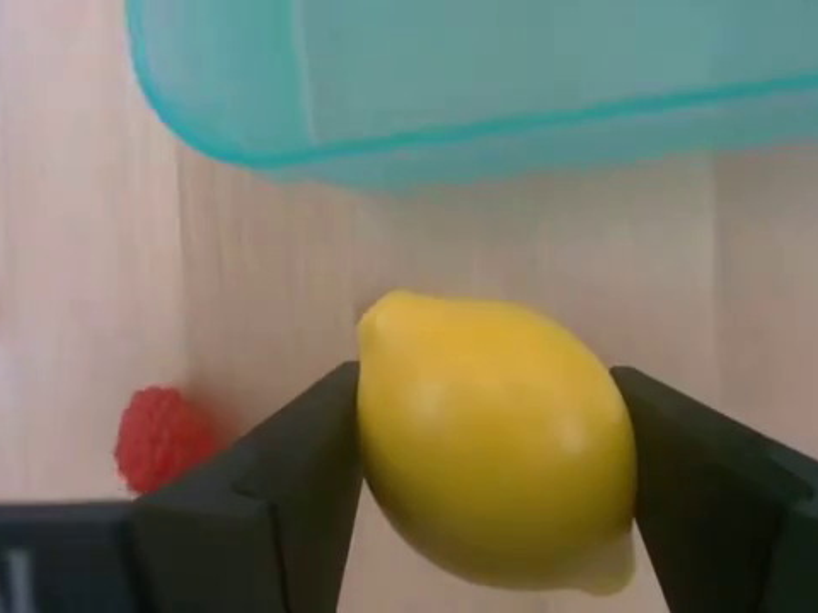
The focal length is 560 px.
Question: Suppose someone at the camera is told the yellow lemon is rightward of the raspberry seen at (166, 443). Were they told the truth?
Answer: yes

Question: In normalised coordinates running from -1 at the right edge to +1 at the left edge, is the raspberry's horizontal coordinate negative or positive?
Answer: positive

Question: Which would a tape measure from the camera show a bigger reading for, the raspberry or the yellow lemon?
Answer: the raspberry

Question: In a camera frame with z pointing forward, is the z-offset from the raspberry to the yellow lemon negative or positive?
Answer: negative

